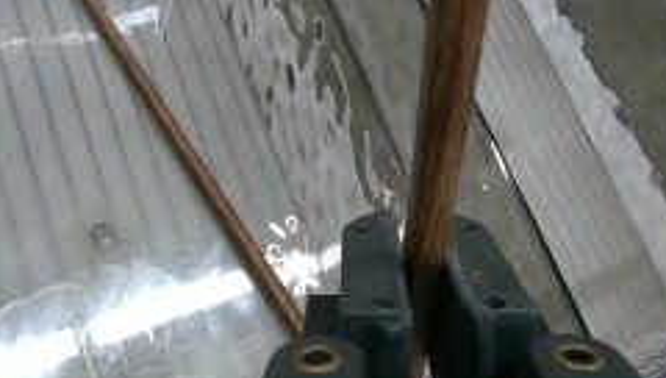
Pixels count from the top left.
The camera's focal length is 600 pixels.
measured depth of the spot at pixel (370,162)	19.5 cm.
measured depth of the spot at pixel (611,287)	29.6 cm.
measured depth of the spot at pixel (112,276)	20.5 cm.
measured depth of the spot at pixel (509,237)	19.7 cm.
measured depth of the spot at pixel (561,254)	29.2 cm.
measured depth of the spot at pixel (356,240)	10.5 cm.
